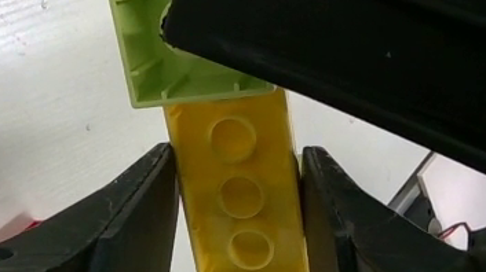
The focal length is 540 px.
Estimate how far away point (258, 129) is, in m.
0.136
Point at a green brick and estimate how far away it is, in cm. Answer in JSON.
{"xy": [164, 76], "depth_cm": 12.7}
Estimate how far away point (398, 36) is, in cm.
9.9
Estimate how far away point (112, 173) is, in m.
0.273
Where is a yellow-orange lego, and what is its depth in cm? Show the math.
Pixel: (234, 149)
Endpoints: (184, 210), (297, 192)
Span in the image = √((297 − 184)² + (210 − 192)²) = 114 px
True span ≈ 3.0 cm
Depth = focal length × true span / span in the image = 540 × 3.0 / 114 = 14.2 cm
